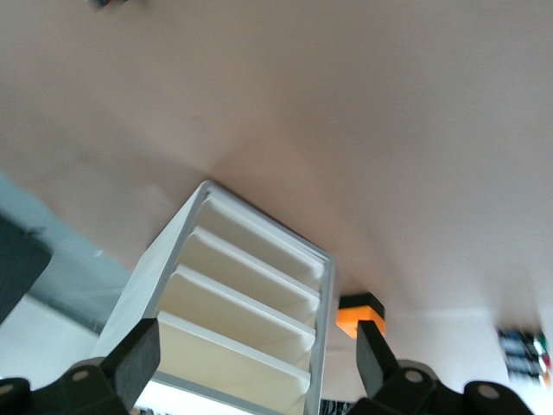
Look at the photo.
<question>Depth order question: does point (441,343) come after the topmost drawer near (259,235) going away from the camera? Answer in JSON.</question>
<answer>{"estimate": true}</answer>
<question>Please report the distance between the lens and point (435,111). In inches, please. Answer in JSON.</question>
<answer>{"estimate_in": 14.7}</answer>
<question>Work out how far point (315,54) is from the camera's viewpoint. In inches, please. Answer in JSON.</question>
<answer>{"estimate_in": 14.1}</answer>
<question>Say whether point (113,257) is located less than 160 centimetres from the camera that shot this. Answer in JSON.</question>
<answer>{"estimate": true}</answer>
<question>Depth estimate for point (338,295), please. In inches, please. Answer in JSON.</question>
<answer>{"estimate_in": 29.1}</answer>
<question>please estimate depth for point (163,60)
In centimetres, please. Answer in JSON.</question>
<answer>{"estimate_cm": 40.2}</answer>
